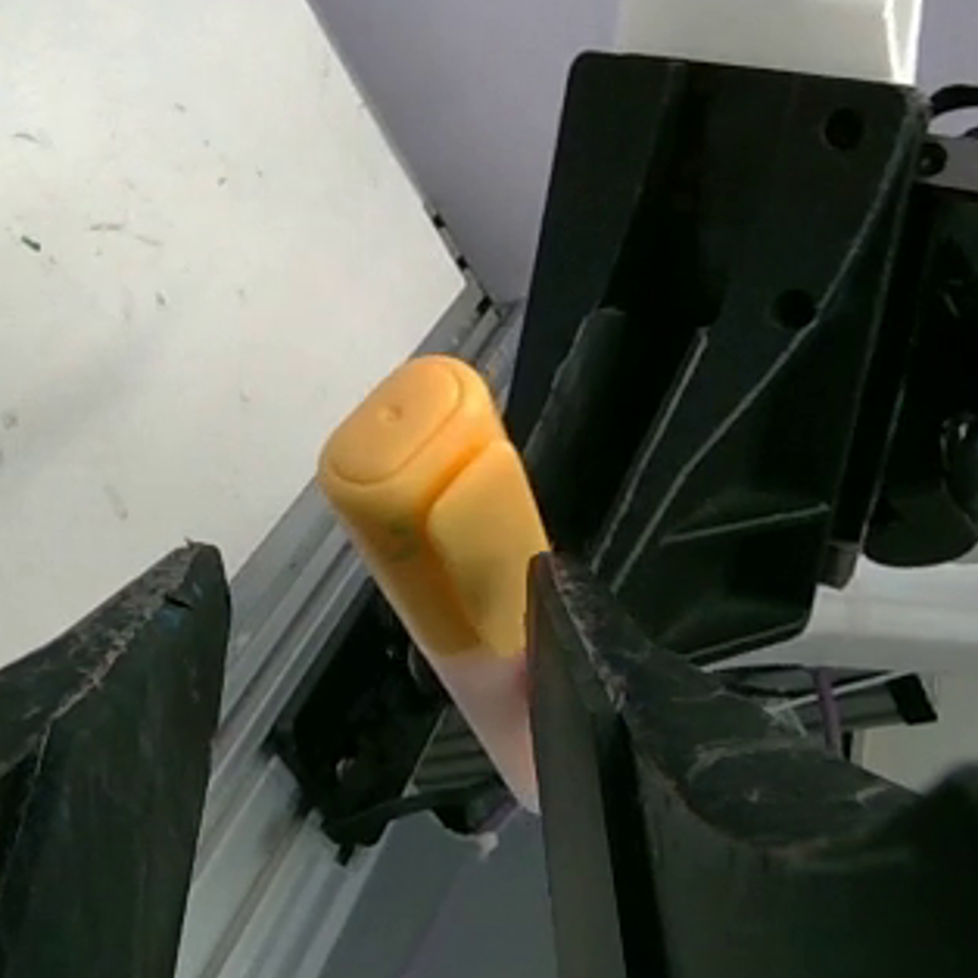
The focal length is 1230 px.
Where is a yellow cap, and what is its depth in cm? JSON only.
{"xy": [422, 474], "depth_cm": 13.6}
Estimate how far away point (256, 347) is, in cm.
54.9
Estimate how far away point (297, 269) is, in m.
0.590
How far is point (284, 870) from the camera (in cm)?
48.0
